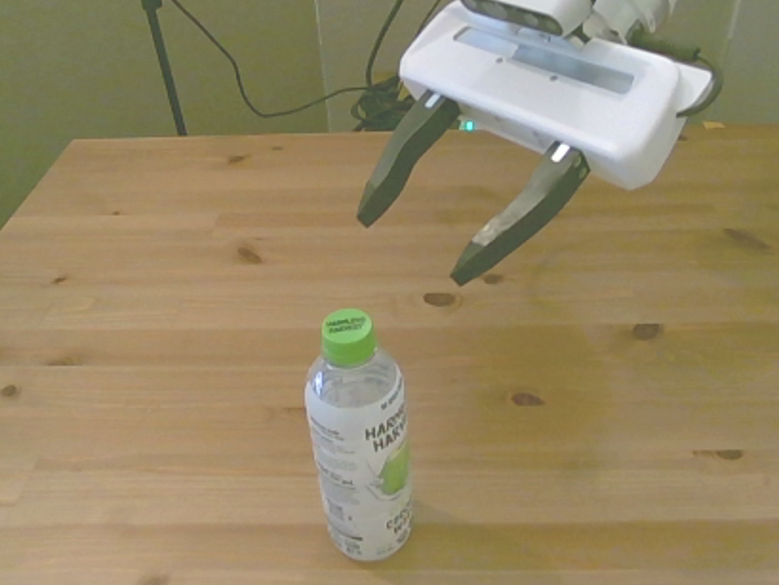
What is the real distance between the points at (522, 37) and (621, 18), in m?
0.065
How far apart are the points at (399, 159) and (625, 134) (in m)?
0.148
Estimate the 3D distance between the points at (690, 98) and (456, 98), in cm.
14.5
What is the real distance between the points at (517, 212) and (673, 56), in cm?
13.4
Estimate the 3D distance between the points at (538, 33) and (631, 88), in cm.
7.9
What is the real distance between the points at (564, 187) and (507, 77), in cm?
8.4
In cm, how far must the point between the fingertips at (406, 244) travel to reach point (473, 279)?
5.0
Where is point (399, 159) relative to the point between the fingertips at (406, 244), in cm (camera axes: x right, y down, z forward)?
-0.5, -5.4, 2.9
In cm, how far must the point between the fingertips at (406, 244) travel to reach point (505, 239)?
6.4
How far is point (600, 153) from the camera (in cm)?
41.1
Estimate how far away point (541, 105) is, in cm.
44.7
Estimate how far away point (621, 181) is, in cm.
42.2
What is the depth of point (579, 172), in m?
0.434
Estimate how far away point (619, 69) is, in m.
0.436
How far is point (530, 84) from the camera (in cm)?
46.1
